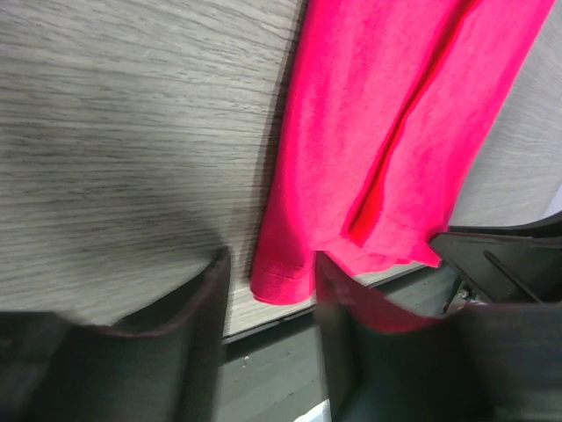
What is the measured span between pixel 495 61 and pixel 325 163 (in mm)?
149

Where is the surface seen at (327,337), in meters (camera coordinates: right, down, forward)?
(0.013, 0.036, 0.100)

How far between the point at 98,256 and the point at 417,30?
0.163 metres

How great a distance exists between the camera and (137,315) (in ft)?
0.255

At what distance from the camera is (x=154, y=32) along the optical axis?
9.3 centimetres

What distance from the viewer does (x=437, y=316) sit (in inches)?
16.72

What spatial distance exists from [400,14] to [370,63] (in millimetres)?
25

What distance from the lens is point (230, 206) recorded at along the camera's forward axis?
0.139 metres

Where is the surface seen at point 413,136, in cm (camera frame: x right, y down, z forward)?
(7.3, -4.3, 19.2)

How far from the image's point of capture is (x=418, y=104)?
17.9 cm

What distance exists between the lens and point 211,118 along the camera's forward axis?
0.379 ft

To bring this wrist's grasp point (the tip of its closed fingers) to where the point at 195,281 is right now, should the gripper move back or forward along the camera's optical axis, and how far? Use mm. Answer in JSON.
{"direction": "back", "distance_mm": 46}

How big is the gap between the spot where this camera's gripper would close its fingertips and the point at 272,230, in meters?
0.011

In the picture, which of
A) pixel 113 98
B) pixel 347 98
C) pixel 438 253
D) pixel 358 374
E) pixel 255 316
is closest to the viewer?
pixel 358 374

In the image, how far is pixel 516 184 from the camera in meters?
0.404

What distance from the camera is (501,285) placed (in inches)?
9.26

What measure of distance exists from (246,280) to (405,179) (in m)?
0.113

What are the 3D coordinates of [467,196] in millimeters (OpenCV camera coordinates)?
(169, -15, 312)

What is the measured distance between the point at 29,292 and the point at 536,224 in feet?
1.048

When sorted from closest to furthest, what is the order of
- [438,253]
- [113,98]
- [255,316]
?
[113,98] → [255,316] → [438,253]

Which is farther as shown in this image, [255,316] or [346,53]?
[255,316]

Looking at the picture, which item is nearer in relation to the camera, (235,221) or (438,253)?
(235,221)

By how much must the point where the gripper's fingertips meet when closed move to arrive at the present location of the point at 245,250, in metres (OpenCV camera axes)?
(-0.013, -0.001, 0.008)

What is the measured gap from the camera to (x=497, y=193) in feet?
1.216

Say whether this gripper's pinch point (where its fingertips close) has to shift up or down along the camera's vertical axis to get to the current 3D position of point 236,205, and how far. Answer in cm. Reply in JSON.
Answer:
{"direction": "up", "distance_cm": 2.1}

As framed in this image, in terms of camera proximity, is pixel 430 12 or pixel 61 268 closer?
pixel 61 268

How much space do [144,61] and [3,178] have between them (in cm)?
4.7
